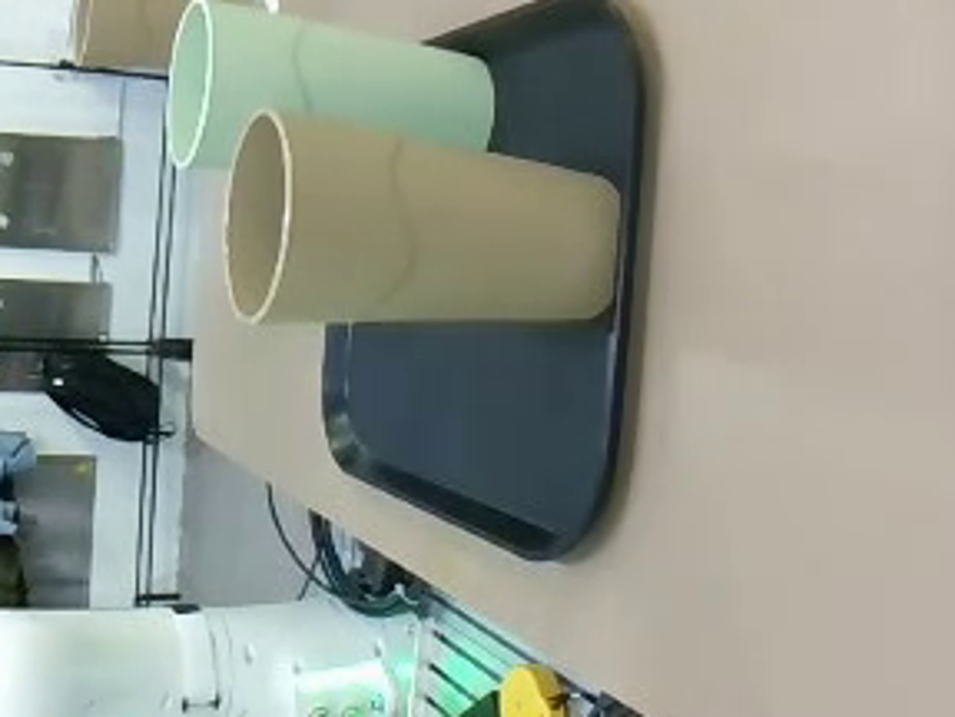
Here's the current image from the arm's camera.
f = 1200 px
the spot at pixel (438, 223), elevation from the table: 98 mm
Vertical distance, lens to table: 297 mm
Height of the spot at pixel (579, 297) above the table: 23 mm
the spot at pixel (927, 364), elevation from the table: 0 mm
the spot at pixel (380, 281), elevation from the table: 119 mm
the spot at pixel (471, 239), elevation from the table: 83 mm
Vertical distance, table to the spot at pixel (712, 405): 0 mm
